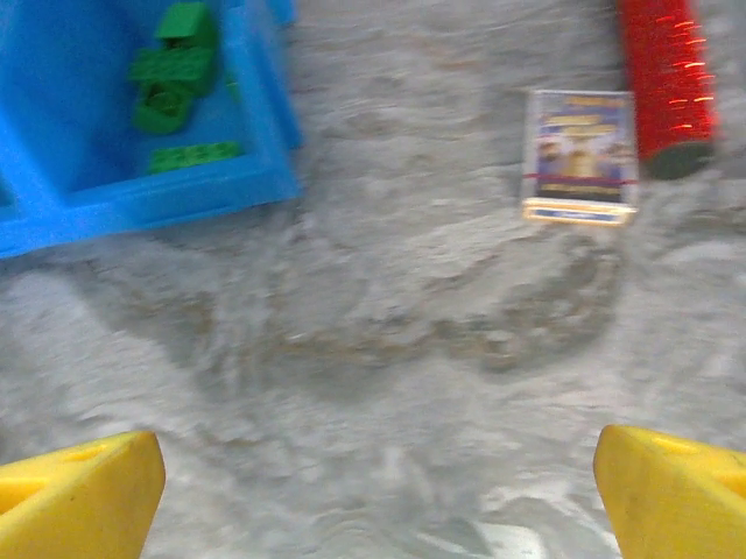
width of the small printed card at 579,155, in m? 0.065 metres
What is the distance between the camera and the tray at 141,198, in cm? 27.5 centimetres
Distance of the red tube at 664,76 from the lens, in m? 0.267 metres
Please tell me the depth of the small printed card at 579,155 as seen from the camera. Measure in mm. 274 millimetres
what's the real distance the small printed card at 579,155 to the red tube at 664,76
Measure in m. 0.067 metres
